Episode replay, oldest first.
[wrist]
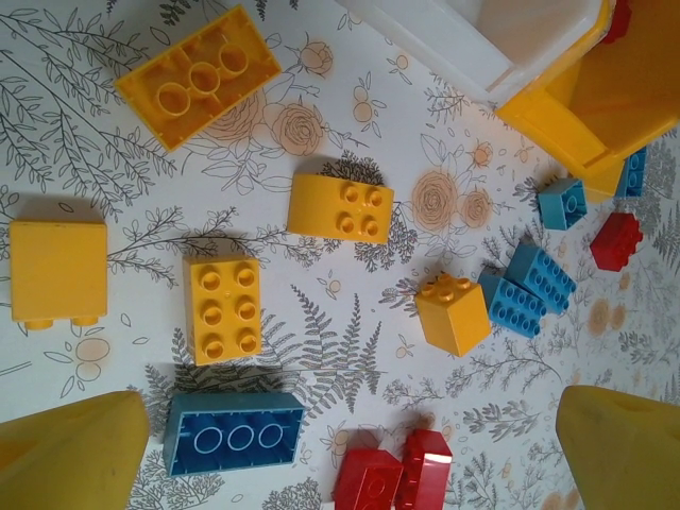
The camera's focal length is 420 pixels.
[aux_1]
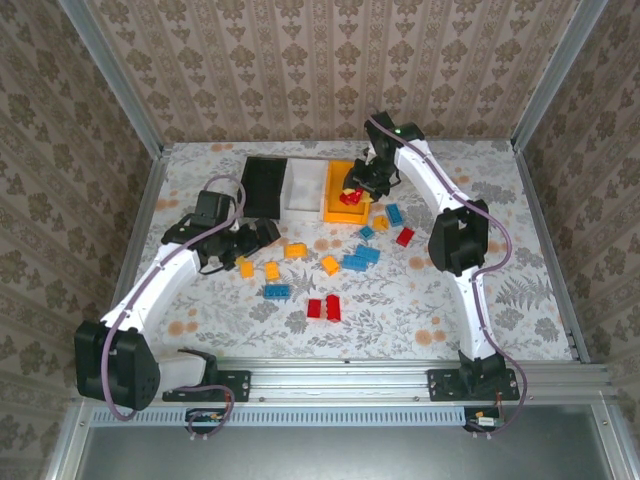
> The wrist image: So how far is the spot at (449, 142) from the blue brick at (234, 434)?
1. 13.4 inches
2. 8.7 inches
2
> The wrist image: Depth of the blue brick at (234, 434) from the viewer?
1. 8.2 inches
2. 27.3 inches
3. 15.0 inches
1
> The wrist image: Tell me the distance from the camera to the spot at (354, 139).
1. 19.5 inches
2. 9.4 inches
2
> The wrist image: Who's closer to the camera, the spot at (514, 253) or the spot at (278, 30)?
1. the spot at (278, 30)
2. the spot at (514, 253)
1
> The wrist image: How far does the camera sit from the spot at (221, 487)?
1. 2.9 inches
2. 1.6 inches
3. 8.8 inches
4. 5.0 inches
3
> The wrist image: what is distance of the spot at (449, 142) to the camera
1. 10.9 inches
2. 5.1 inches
1
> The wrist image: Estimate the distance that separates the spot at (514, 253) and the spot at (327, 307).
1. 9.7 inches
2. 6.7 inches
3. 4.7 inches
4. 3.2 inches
2
